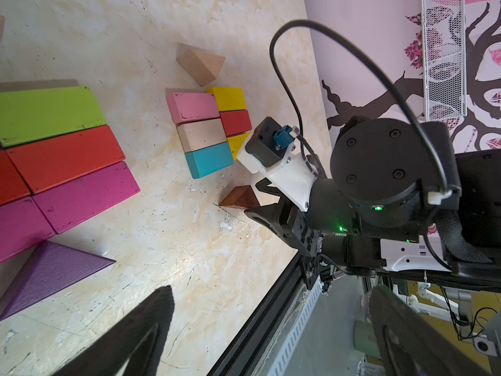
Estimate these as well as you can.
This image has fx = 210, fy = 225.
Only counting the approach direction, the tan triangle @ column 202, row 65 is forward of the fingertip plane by 216 mm.
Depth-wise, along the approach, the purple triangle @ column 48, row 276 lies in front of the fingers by 27 mm.
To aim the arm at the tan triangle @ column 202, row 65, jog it 78 mm to the left and 90 mm up.
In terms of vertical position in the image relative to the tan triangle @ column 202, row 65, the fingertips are further down.
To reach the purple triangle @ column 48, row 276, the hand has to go left.
